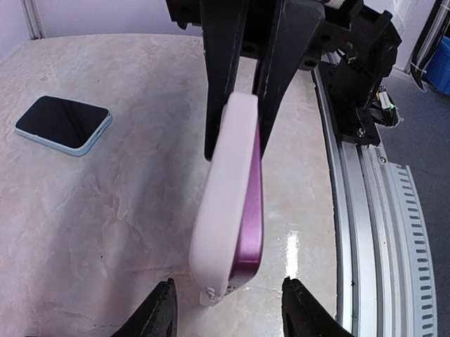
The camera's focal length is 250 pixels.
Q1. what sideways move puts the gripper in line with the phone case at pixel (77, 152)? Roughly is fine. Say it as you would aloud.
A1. One hundred sixty-six millimetres to the left.

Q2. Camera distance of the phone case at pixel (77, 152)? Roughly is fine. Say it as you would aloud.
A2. Two hundred forty-five millimetres.

